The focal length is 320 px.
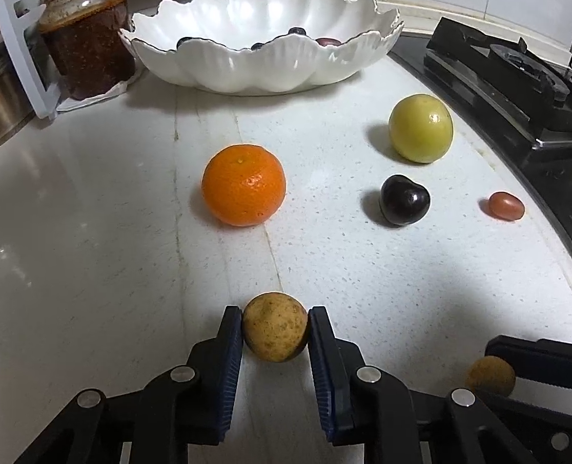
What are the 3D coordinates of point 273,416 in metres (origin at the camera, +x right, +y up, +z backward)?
(-0.005, -0.076, -0.114)

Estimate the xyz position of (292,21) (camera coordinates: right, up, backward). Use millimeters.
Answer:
(11, 282, -354)

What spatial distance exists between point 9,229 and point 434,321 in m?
0.29

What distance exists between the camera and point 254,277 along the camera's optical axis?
0.505 feet

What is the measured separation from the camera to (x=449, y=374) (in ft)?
0.40

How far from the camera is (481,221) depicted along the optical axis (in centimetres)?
17.7

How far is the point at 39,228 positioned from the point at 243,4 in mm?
372

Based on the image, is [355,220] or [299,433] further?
[355,220]

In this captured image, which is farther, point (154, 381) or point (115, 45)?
point (115, 45)

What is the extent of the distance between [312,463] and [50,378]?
0.13 m

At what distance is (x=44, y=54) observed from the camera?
0.24 metres

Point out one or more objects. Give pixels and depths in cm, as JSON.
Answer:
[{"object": "counter", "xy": [74, 256], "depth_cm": 15.9}, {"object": "white bowl", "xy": [263, 67], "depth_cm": 20.0}, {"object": "speckled longan", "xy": [276, 334], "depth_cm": 10.5}]

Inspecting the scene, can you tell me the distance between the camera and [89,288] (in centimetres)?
14.7

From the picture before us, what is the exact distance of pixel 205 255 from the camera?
161 millimetres

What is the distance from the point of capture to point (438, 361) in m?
0.13

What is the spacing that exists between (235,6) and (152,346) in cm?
41.8

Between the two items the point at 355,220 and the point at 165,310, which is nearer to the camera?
the point at 165,310

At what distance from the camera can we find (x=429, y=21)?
1.415 feet
